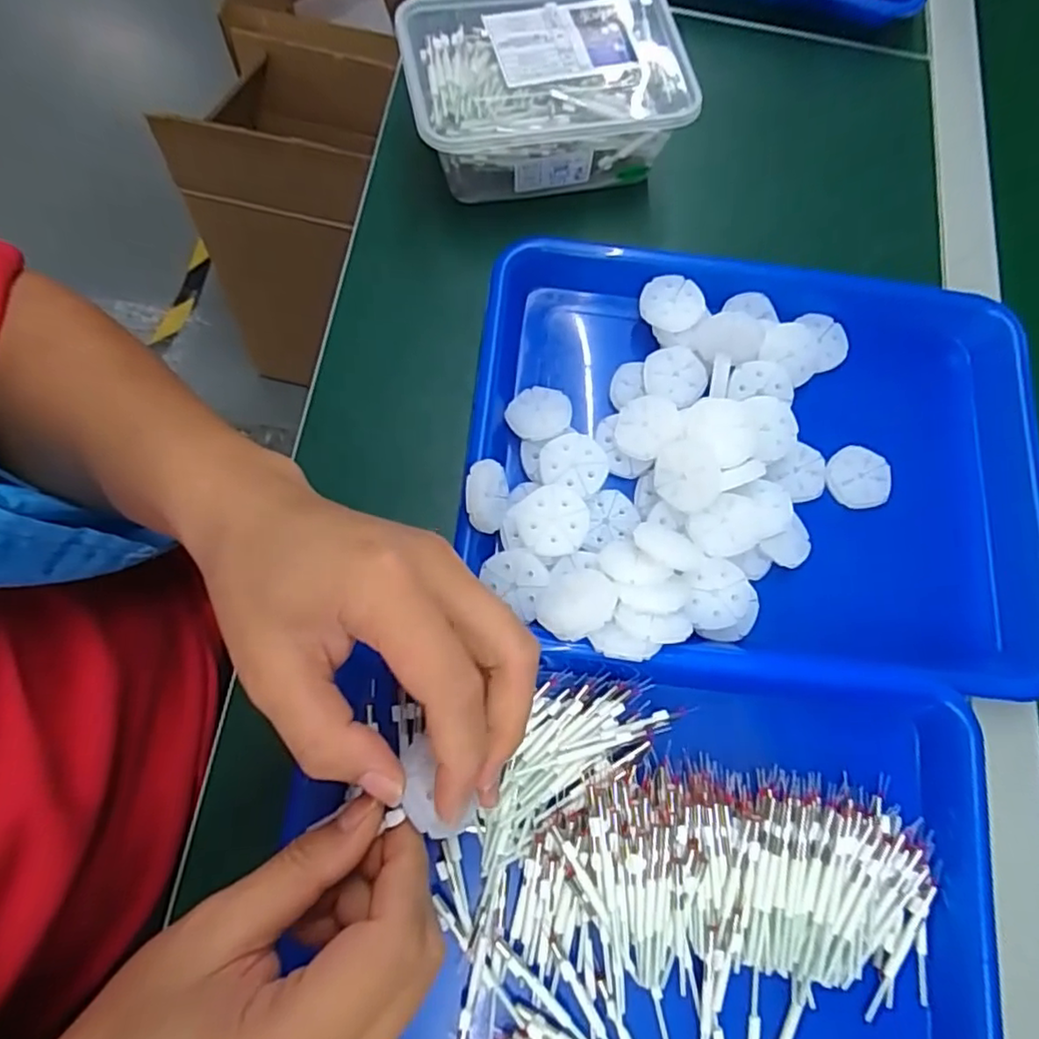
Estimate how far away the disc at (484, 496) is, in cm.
33.1
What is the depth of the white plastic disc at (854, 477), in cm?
37.6
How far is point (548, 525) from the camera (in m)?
0.33
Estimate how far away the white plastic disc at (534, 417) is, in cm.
36.7
